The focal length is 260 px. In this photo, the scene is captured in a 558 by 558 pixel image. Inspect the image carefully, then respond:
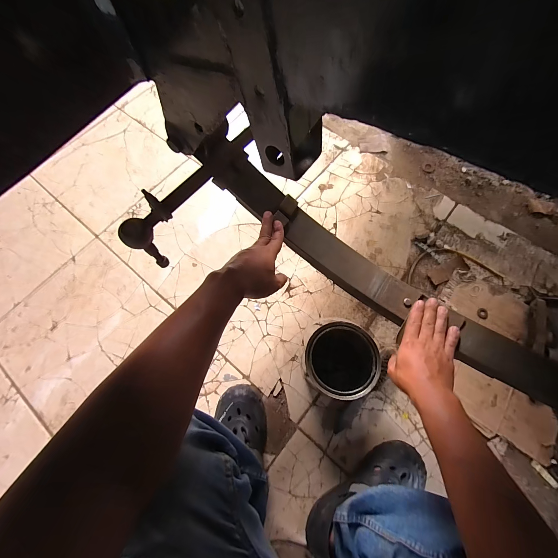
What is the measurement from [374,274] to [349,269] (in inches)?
1.82

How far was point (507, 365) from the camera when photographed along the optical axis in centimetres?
41.3

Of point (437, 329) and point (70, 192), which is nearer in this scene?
point (437, 329)

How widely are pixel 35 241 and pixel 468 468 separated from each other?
1149 mm

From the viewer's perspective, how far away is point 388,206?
811 mm

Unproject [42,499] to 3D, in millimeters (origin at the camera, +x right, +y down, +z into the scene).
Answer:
(-144, 134, 157)

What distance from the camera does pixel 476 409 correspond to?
0.62m

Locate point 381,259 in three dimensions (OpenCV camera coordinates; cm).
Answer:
(29.9, -5.7, 75.4)

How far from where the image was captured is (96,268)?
0.78 meters

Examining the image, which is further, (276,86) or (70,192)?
(70,192)

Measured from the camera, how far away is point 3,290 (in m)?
0.73

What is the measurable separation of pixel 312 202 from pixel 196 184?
506mm

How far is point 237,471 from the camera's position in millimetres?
307

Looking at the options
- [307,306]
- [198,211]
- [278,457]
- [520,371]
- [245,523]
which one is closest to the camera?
[245,523]

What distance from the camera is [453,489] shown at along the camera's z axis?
0.28m

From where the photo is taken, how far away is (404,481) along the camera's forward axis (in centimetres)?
52.3

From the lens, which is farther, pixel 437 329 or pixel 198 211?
pixel 198 211

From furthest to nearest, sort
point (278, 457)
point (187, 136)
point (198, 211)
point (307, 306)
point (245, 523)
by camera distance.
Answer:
point (198, 211) → point (307, 306) → point (278, 457) → point (187, 136) → point (245, 523)

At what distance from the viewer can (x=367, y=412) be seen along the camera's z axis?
621 mm

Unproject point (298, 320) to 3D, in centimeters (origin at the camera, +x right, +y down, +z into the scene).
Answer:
(5.3, 11.3, 70.8)

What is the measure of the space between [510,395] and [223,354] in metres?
0.72

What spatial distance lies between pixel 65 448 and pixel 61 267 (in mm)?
804

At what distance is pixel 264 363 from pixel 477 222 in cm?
75.5
